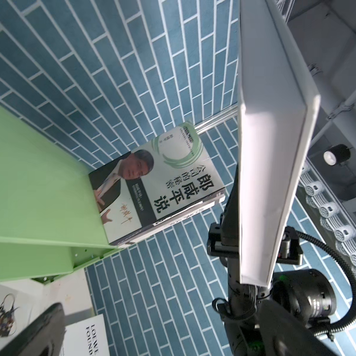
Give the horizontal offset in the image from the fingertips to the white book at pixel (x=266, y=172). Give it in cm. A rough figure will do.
right: 5
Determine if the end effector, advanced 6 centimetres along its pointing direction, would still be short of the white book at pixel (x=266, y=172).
no
